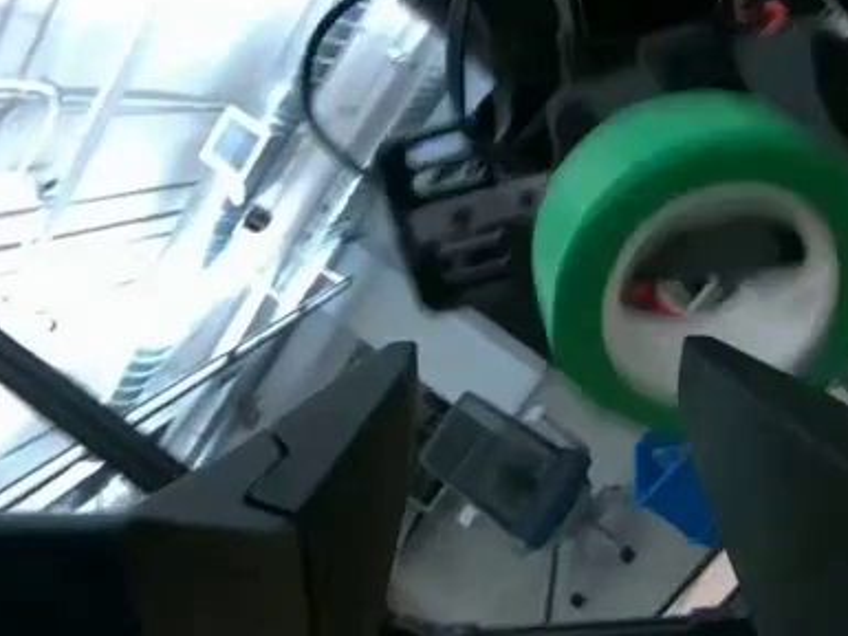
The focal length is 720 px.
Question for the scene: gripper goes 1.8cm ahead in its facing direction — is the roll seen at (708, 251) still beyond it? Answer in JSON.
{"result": true}
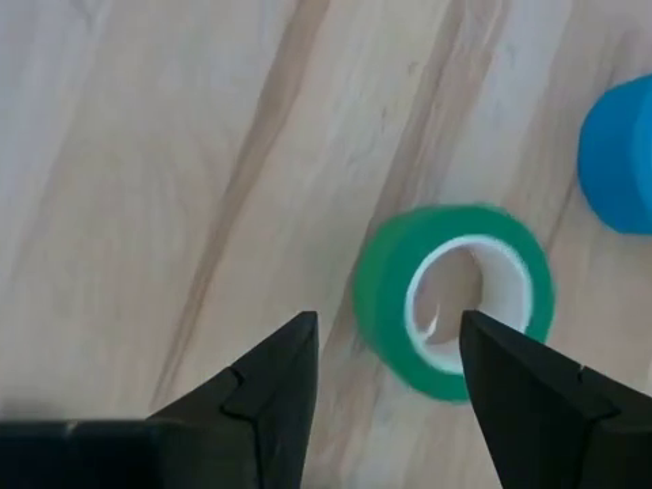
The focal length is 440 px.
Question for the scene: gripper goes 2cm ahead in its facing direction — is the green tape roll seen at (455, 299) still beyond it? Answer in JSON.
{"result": true}
